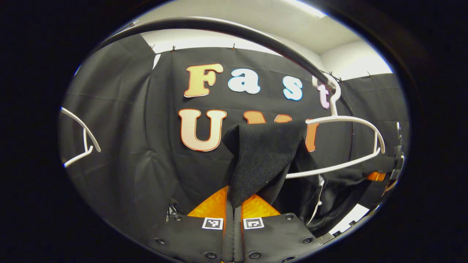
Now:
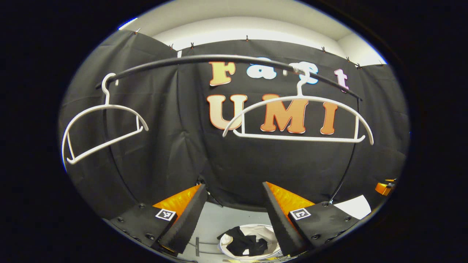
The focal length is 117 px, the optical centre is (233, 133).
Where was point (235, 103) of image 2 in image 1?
[212, 120]
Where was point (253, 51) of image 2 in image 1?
[237, 61]
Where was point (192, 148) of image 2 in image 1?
[159, 171]
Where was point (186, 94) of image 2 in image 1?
[156, 105]
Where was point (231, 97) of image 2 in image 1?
[208, 112]
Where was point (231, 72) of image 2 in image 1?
[211, 83]
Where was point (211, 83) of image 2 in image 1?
[186, 94]
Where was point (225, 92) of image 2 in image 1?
[201, 106]
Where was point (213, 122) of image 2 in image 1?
[185, 141]
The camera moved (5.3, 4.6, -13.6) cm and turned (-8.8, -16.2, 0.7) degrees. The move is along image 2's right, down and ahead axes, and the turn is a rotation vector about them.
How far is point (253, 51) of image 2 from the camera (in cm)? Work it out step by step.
Same point in image 1: (237, 61)
Lens distortion: too large to triangulate
Estimated depth ≈ 77.6 cm
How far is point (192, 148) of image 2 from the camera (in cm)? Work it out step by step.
Same point in image 1: (159, 171)
Lens distortion: too large to triangulate
Estimated depth ≈ 100.0 cm
